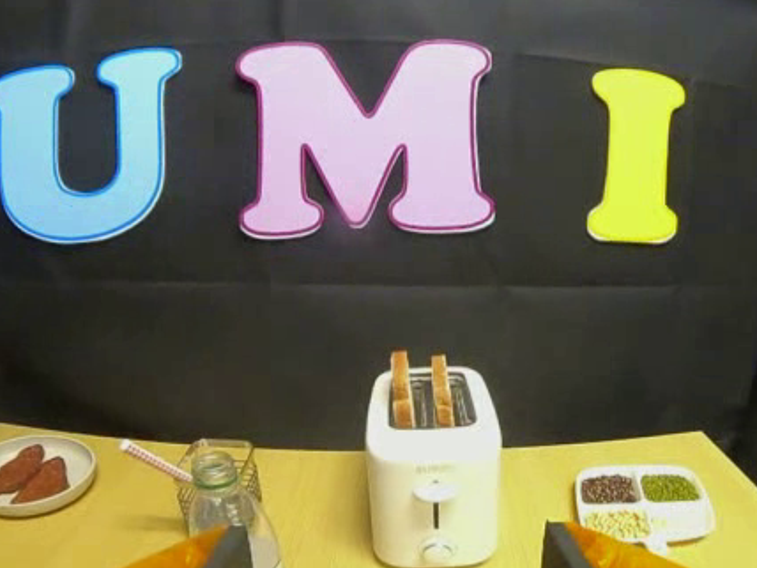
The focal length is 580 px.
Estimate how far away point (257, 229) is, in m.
0.80
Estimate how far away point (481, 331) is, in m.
0.85
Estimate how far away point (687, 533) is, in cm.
51.7
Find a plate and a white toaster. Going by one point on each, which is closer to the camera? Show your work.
Plate: at (57, 446), depth: about 72.6 cm
White toaster: at (434, 464), depth: about 47.7 cm
Depths: 47.7 < 72.6
Closer: white toaster
